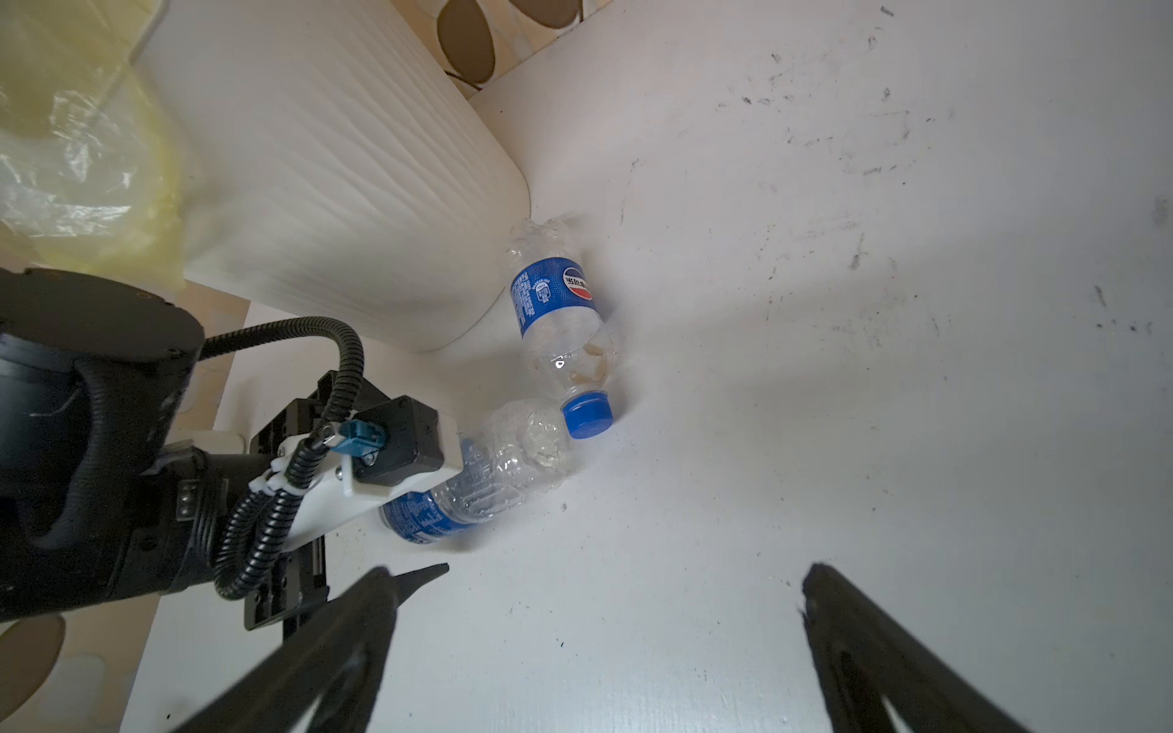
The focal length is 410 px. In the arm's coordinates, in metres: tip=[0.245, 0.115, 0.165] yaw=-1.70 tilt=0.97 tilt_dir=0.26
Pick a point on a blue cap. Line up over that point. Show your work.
Blue cap: pixel (588, 410)
Where the gripper would land: (740, 570)
Gap right in the picture ≈ -0.074 m
Gap up in the picture ≈ 0.084 m
Picture right, in the arm's axes = (cos(yaw), sin(yaw)) = (cos(-1.70), sin(-1.70)) = (-0.129, -0.992)
Picture up, in the arm's axes = (-sin(yaw), cos(yaw)) = (0.992, -0.129)
Move = gap right * picture right + gap up * picture up = -0.074 * (-0.129, -0.992) + 0.084 * (0.992, -0.129) = (0.093, 0.063) m
New position = tip + move = (0.245, 0.115) + (0.093, 0.063) = (0.338, 0.178) m
Length of the move = sqrt(0.093^2 + 0.063^2) = 0.112 m
Lined up before the move (within 0.02 m)? 0.112 >= 0.02, so no
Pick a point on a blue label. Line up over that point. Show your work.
Blue label: pixel (551, 286)
Where the gripper would land: (740, 570)
Gap right in the picture ≈ -0.088 m
Gap up in the picture ≈ 0.160 m
Picture right, in the arm's axes = (cos(yaw), sin(yaw)) = (cos(-1.70), sin(-1.70)) = (-0.129, -0.992)
Picture up, in the arm's axes = (-sin(yaw), cos(yaw)) = (0.992, -0.129)
Move = gap right * picture right + gap up * picture up = -0.088 * (-0.129, -0.992) + 0.160 * (0.992, -0.129) = (0.170, 0.067) m
New position = tip + move = (0.245, 0.115) + (0.170, 0.067) = (0.415, 0.182) m
Length of the move = sqrt(0.170^2 + 0.067^2) = 0.183 m
Lined up before the move (within 0.02 m)? 0.183 >= 0.02, so no
